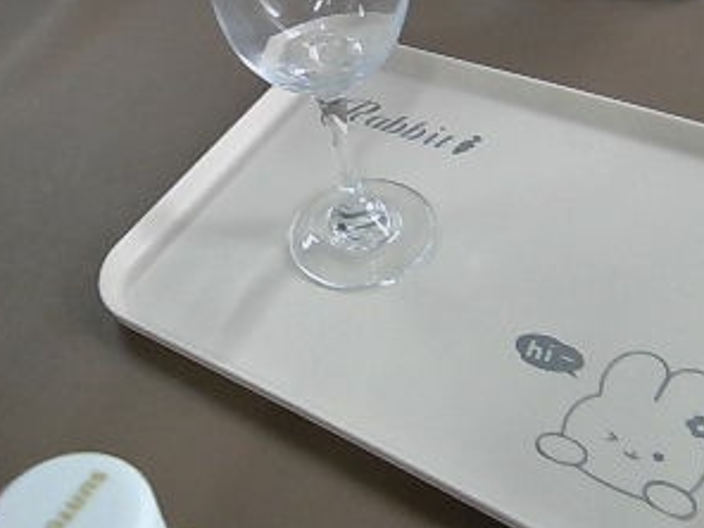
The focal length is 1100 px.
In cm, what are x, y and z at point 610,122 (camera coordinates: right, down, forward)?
(12.5, -6.9, 54.6)

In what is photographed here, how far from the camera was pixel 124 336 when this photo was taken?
50.6cm

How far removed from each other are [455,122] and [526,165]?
0.048 m

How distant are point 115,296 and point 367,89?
18.2cm

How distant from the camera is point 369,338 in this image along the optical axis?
483mm

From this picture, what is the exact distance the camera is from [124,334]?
50.7cm

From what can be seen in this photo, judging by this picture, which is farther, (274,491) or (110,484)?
(274,491)

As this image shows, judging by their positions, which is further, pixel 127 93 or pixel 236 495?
pixel 127 93

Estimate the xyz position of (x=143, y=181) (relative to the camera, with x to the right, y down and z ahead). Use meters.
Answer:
(-0.110, -0.043, 0.575)

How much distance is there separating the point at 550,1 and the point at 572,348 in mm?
240

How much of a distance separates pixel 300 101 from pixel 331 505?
24.5cm

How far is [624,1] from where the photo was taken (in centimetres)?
60.9

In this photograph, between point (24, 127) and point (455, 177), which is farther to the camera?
point (24, 127)

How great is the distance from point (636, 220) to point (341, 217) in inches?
5.18

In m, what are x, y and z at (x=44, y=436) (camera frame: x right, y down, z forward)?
(-0.133, 0.075, 0.474)

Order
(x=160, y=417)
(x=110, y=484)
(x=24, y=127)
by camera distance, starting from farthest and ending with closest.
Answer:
1. (x=24, y=127)
2. (x=160, y=417)
3. (x=110, y=484)

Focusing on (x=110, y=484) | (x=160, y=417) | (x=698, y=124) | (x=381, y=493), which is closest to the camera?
(x=110, y=484)

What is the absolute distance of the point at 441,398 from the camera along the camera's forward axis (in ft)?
1.500

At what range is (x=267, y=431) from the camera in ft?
1.510

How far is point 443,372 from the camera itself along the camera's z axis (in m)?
0.466

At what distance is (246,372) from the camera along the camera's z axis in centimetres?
47.9

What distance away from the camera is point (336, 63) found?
414mm

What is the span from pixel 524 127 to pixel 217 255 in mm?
166
